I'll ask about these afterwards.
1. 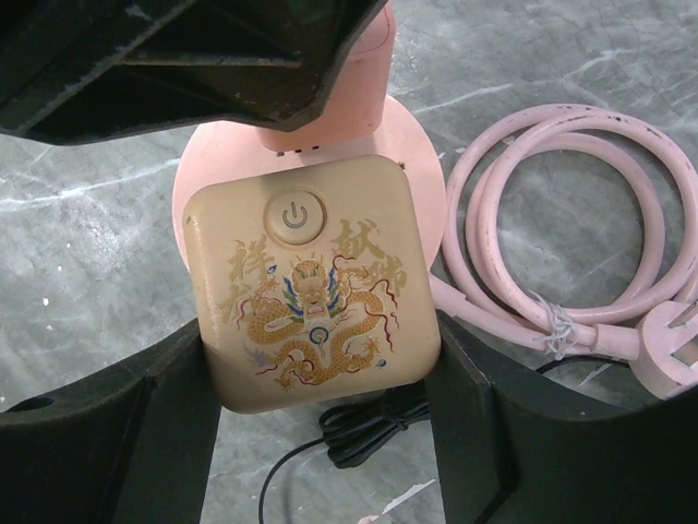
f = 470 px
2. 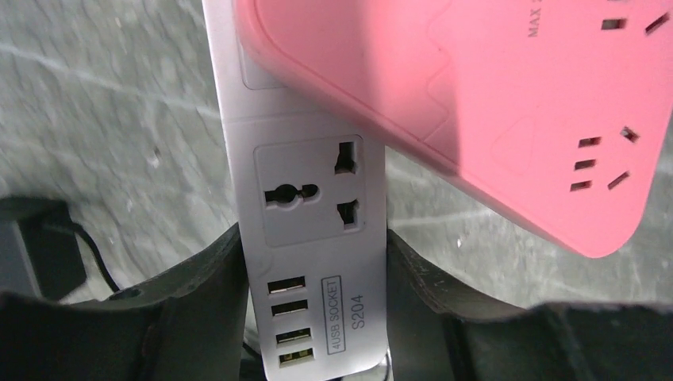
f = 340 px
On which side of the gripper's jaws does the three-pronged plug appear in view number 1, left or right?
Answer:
right
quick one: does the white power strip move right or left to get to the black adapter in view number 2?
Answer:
left
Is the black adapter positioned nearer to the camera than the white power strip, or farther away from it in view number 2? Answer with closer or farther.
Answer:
farther
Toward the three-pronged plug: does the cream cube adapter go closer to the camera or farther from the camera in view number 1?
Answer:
farther
